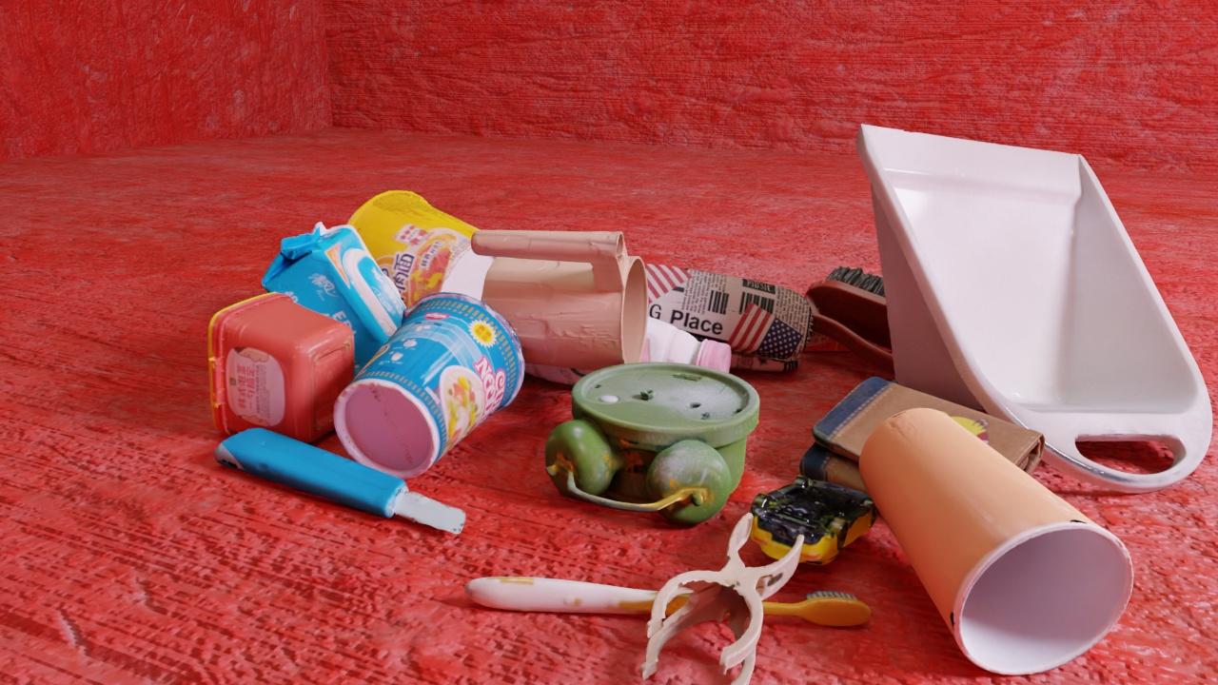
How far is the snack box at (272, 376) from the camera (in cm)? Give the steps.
Edge pixels: (280, 293), (280, 433)
True span across the line of sight ≈ 9.6 cm
Apparent span = 433 − 293 = 140 px
Focal length ≈ 870 px
Distance from the camera = focal length × true span / apparent span = 870 × 9.6 / 140 = 59.7 cm
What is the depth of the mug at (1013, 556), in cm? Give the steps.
Edge pixels: (863, 447), (1113, 627)
True span across the line of sight ≈ 14.7 cm
Apparent span = √((1113 − 863)² + (627 − 447)²) = 308 px
Distance from the camera = focal length × true span / apparent span = 870 × 14.7 / 308 = 41.5 cm
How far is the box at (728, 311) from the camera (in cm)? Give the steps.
Edge pixels: (649, 306), (810, 336)
True span across the line of sight ≈ 13.8 cm
Apparent span = √((810 − 649)² + (336 − 306)²) = 164 px
Distance from the camera = focal length × true span / apparent span = 870 × 13.8 / 164 = 73.2 cm
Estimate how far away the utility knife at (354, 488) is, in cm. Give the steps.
Edge pixels: (223, 440), (464, 521)
True span across the line of sight ≈ 15.2 cm
Apparent span = √((464 − 223)² + (521 − 440)²) = 254 px
Distance from the camera = focal length × true span / apparent span = 870 × 15.2 / 254 = 52.1 cm
